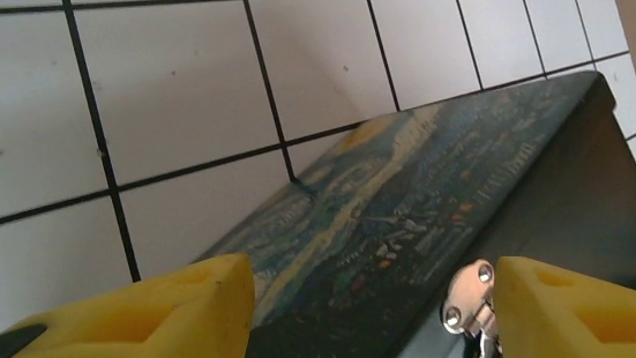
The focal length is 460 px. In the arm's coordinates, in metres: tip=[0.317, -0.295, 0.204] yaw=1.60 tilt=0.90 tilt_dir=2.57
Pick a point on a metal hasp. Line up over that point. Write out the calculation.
Metal hasp: pixel (468, 311)
Where the gripper would land: (165, 244)
Offset right in the picture ≈ 0.042 m
Offset up in the picture ≈ -0.012 m
Picture right, in the arm's axes = (cos(yaw), sin(yaw)) = (cos(1.60), sin(1.60)) = (-0.029, 1.000)
Picture up, in the arm's axes = (-sin(yaw), cos(yaw)) = (-1.000, -0.029)
Move = offset right × picture right + offset up × picture up = 0.042 × (-0.029, 1.000) + (-0.012) × (-1.000, -0.029) = (0.011, 0.042) m
Goal = tip + move = (0.317, -0.295) + (0.011, 0.042) = (0.328, -0.253) m
Length of the move = √(0.011² + 0.042²) = 0.043 m
Lined up before moving (within 0.02 m)? 0.043 ≥ 0.02, so no
